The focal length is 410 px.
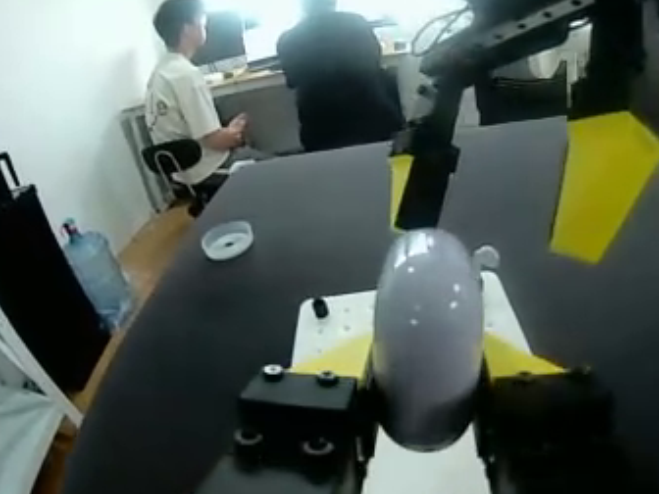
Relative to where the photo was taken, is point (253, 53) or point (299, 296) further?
point (253, 53)

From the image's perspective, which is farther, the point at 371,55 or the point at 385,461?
the point at 371,55

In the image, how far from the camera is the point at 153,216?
8.222ft

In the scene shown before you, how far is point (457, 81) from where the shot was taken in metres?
0.174

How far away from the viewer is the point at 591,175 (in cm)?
8.8

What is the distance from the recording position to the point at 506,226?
367 millimetres

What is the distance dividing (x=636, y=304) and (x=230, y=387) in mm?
300

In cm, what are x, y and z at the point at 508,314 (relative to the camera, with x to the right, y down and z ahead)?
(12.3, 5.1, 27.0)

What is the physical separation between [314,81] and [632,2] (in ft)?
5.594

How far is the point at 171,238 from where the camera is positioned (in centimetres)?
218.8

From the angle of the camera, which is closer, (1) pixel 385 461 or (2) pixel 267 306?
(1) pixel 385 461

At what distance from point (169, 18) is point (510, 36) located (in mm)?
1734

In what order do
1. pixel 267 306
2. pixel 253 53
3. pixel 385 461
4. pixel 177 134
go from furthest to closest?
pixel 253 53, pixel 177 134, pixel 267 306, pixel 385 461

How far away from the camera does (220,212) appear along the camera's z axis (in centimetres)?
54.8

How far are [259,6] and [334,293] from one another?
2.601 m

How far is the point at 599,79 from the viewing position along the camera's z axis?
8.7 cm

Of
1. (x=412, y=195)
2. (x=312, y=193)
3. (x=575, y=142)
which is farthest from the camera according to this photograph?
(x=312, y=193)

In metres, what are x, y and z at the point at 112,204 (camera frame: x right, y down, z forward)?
(-1.253, -0.183, 2.125)

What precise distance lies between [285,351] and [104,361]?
150.4cm

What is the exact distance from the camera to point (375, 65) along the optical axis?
1.675m

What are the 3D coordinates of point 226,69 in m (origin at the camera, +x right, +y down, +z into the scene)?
(-0.696, -1.075, 2.392)

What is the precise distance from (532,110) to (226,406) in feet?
5.412

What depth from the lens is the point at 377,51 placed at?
5.491 ft
